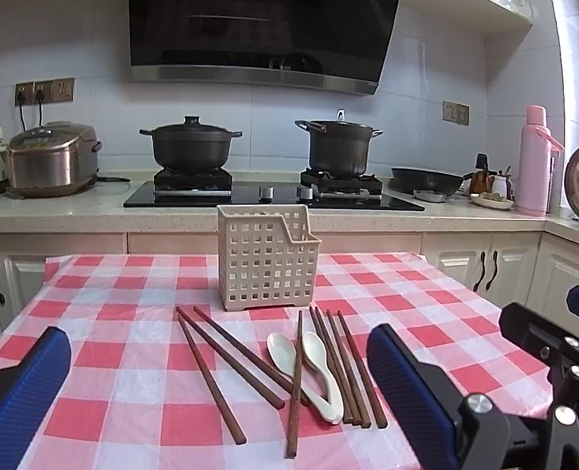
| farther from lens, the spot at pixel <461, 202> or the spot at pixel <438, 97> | The spot at pixel <438, 97> |
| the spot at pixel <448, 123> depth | 60.1 inches |
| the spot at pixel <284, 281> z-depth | 21.4 inches |
